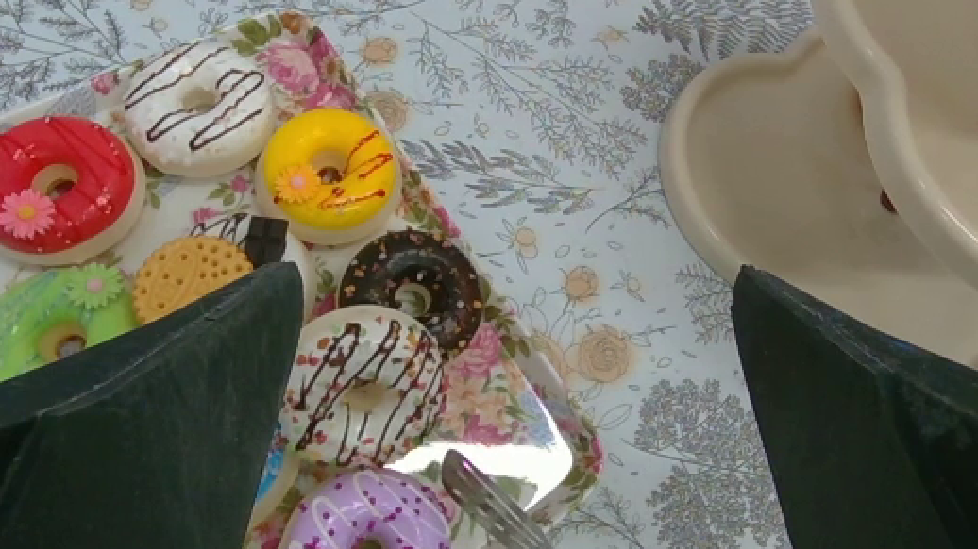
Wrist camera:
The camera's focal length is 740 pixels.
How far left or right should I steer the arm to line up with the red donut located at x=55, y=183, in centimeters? 20.8 left
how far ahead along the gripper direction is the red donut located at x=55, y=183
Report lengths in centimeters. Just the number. 13.0
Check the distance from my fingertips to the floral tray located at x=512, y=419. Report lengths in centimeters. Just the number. 22.4
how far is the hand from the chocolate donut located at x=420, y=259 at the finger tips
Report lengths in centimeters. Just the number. 20.2
